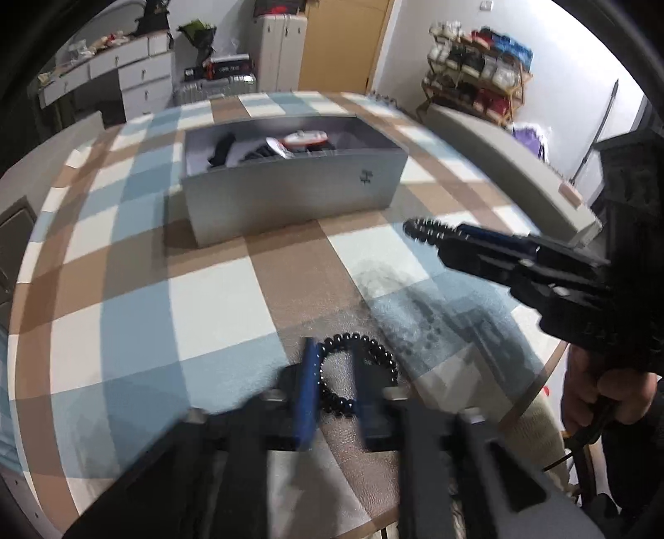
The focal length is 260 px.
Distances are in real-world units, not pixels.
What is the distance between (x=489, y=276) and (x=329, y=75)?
2455 millimetres

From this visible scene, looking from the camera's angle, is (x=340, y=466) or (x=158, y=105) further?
(x=158, y=105)

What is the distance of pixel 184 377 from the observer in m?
0.123

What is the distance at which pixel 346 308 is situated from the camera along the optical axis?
0.169m

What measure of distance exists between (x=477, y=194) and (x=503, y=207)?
0.170 feet

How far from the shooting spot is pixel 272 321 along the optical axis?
0.154 m

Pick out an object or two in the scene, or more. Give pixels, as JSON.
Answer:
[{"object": "black bead bracelet", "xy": [338, 404]}]

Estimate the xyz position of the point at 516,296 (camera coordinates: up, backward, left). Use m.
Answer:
(-0.007, -0.102, -0.090)

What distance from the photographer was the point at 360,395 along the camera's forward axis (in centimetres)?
8.3

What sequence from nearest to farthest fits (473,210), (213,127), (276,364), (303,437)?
(303,437) < (276,364) < (213,127) < (473,210)

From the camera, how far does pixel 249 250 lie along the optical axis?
183mm

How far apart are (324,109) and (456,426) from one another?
1.694 feet

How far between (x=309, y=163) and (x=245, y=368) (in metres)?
0.138

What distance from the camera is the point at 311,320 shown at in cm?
16.0

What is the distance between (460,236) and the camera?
121 millimetres

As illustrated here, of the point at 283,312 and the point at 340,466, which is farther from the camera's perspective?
the point at 283,312

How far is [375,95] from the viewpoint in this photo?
1.768 metres

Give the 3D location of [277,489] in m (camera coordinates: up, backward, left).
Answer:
(-0.106, -0.098, 0.029)
